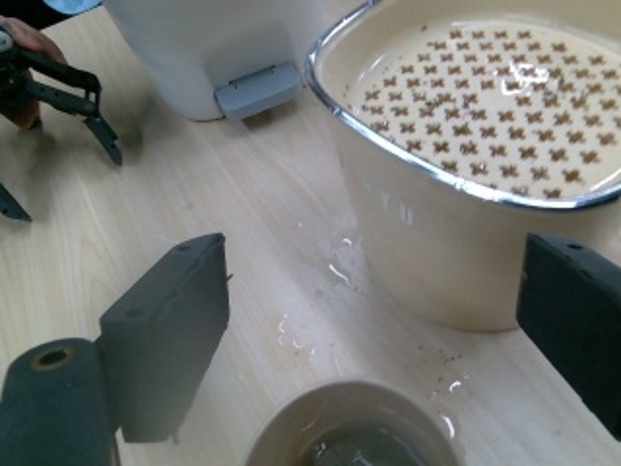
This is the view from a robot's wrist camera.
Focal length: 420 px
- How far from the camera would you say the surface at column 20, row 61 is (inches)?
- 12.9 in from the camera.
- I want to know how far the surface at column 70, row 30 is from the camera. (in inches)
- Close to 20.7 in.
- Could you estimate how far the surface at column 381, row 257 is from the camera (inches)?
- Depth: 8.9 in.
